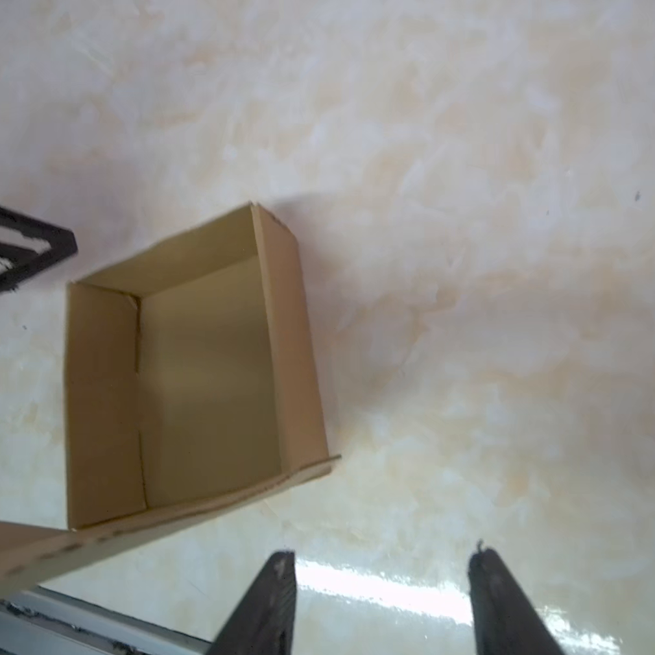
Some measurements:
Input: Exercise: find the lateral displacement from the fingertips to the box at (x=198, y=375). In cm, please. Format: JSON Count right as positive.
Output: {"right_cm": -13.1}
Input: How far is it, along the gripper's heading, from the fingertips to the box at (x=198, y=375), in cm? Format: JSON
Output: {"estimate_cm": 20.2}
